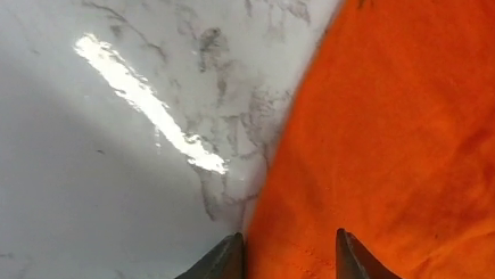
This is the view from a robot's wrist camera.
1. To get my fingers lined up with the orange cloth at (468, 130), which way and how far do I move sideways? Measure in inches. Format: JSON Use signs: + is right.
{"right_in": 3.3}
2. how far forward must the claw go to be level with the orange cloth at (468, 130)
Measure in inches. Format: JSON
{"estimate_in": 2.8}
